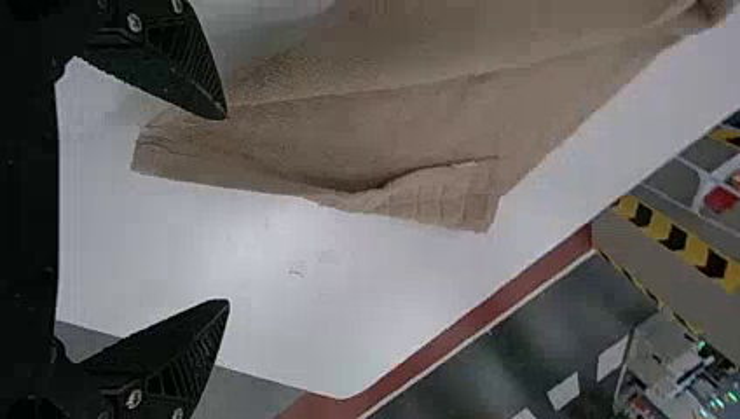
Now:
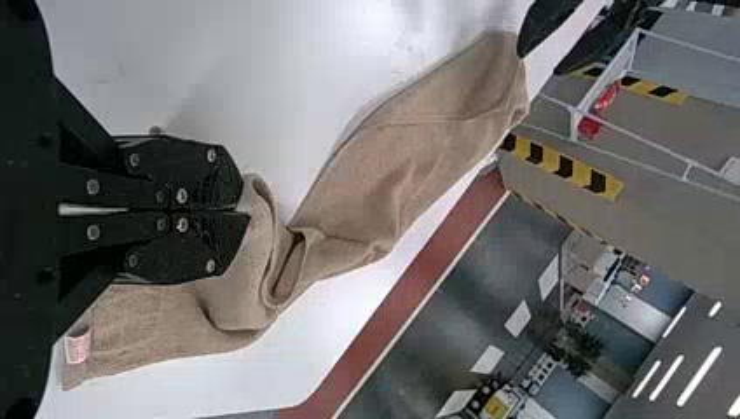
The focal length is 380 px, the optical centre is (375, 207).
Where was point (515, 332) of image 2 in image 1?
[557, 405]
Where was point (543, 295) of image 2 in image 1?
[599, 376]
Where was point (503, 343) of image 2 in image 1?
[541, 411]
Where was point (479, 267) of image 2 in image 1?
[535, 323]
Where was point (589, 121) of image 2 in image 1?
[722, 192]
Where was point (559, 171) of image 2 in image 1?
[667, 242]
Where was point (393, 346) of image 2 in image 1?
[427, 376]
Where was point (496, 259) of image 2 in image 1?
[559, 319]
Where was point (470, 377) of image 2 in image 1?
out of view
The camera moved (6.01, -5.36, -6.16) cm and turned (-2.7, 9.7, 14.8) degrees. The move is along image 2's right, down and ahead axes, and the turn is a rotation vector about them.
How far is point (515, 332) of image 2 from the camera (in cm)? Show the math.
In image 1: (557, 405)
Lens distortion: small
Corrected for the turn = (557, 405) rotated by (2.7, -9.7, -14.8) degrees = (518, 330)
Shift in x = 518 - 515 = 3 px, too small to triangulate
Depth by eye: about 734.7 cm
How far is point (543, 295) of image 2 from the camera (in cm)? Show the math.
In image 1: (599, 376)
Lens distortion: small
Corrected for the turn = (599, 376) rotated by (2.7, -9.7, -14.8) degrees = (546, 294)
Shift in x = 546 - 543 = 3 px, too small to triangulate
Depth by eye: about 753.4 cm
